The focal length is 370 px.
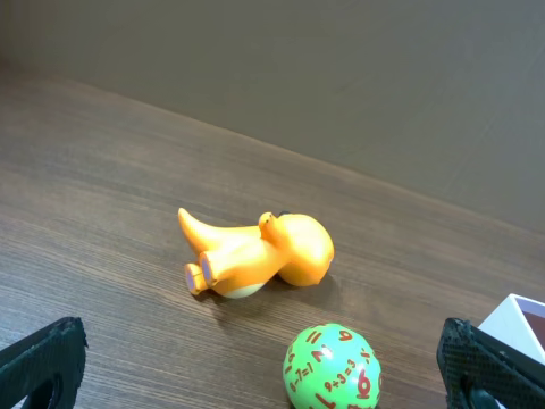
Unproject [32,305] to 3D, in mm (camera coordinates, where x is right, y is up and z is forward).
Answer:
(-176, -74, 264)

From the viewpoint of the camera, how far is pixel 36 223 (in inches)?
13.03

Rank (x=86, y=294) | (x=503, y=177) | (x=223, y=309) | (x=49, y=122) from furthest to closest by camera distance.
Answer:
(x=503, y=177) → (x=49, y=122) → (x=223, y=309) → (x=86, y=294)

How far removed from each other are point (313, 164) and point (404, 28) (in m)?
0.236

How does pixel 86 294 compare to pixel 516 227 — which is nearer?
pixel 86 294

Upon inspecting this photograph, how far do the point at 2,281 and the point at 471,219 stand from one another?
0.635 metres

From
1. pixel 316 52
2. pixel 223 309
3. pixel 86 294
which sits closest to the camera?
pixel 86 294

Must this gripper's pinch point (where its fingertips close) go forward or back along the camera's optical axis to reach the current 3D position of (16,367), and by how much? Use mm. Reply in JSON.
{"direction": "back", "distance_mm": 26}

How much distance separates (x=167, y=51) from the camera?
579 millimetres

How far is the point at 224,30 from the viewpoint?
551mm

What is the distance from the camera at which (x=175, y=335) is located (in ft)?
0.916

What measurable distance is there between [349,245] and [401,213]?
0.157 meters

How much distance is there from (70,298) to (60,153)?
22.5 centimetres

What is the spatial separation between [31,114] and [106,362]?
0.395 meters

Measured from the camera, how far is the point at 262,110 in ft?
1.995

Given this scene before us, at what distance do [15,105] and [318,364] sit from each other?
522 millimetres

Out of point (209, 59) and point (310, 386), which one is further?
point (209, 59)

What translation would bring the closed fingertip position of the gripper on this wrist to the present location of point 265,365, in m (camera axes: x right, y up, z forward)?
(-0.003, -0.089, 0.187)

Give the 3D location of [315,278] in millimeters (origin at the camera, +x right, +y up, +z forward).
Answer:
(39, -69, 342)

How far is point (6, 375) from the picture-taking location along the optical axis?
0.217ft

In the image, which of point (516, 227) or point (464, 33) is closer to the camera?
point (464, 33)

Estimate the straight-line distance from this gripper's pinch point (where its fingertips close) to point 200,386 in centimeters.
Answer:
18.9

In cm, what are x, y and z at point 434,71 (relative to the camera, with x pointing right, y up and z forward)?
(23.6, 19.4, 53.9)

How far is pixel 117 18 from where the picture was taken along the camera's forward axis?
1.850 feet

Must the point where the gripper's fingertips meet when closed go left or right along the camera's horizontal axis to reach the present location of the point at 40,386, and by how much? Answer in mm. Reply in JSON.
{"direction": "left", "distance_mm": 48}

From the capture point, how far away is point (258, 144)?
2.022 feet

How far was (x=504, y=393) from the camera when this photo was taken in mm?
71
